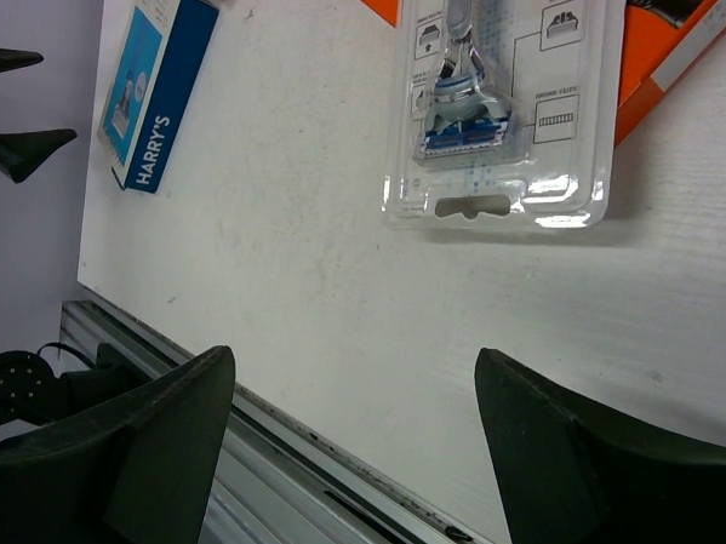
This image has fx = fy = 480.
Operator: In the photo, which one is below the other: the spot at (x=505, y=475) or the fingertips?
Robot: the spot at (x=505, y=475)
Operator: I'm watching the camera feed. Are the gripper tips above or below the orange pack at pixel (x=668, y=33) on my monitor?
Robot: below
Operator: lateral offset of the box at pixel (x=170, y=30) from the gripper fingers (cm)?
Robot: left by 15.4 cm
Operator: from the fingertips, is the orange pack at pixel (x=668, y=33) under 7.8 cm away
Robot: no
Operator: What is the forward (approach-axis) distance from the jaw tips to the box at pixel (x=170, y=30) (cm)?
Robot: 34.5 cm
